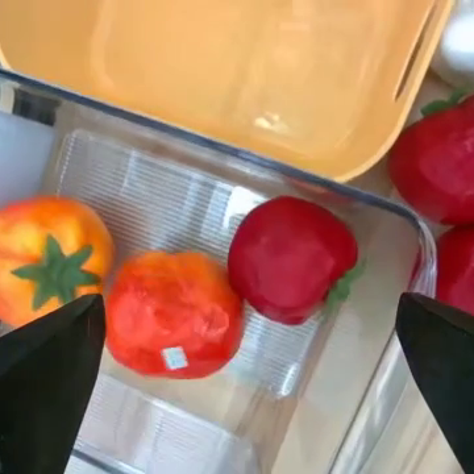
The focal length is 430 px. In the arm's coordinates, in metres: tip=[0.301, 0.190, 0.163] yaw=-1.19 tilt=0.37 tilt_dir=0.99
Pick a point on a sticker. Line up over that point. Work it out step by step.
Sticker: pixel (174, 356)
Spot straight below the gripper: (278, 272)
Error right in the image: about -0.054 m
Error up in the image: about -0.046 m
Image right, in the arm's axes = (cos(yaw), sin(yaw)) = (cos(-1.19), sin(-1.19)) = (0.372, -0.928)
Image up, in the arm's axes = (-sin(yaw), cos(yaw)) = (0.928, 0.372)
Move = error right * image right + error up * image up = -0.054 * (0.372, -0.928) + (-0.046) * (0.928, 0.372) = (-0.063, 0.033) m
Goal = tip + move = (0.301, 0.190) + (-0.063, 0.033) = (0.238, 0.223) m
Length of the move = sqrt((-0.063)^2 + 0.033^2) = 0.071 m
Lined up already (within 0.02 m)? 0.071 >= 0.02, so no
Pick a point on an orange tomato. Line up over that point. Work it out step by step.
Orange tomato: pixel (48, 257)
Spot straight below the gripper: (278, 272)
Error right in the image: about -0.123 m
Error up in the image: about 0.005 m
Image right, in the arm's axes = (cos(yaw), sin(yaw)) = (cos(-1.19), sin(-1.19)) = (0.372, -0.928)
Image up, in the arm's axes = (-sin(yaw), cos(yaw)) = (0.928, 0.372)
Move = error right * image right + error up * image up = -0.123 * (0.372, -0.928) + 0.005 * (0.928, 0.372) = (-0.041, 0.116) m
Goal = tip + move = (0.301, 0.190) + (-0.041, 0.116) = (0.260, 0.306) m
Length of the move = sqrt((-0.041)^2 + 0.116^2) = 0.123 m
Lined up already (within 0.02 m)? 0.123 >= 0.02, so no
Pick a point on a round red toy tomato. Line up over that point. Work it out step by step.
Round red toy tomato: pixel (294, 244)
Spot straight below the gripper: (278, 272)
Error right in the image: about 0.007 m
Error up in the image: about 0.014 m
Image right, in the arm's axes = (cos(yaw), sin(yaw)) = (cos(-1.19), sin(-1.19)) = (0.372, -0.928)
Image up, in the arm's axes = (-sin(yaw), cos(yaw)) = (0.928, 0.372)
Move = error right * image right + error up * image up = 0.007 * (0.372, -0.928) + 0.014 * (0.928, 0.372) = (0.016, -0.001) m
Goal = tip + move = (0.301, 0.190) + (0.016, -0.001) = (0.317, 0.189) m
Length of the move = sqrt(0.016^2 + (-0.001)^2) = 0.016 m
Lined up already (within 0.02 m)? 0.016 < 0.02, so yes
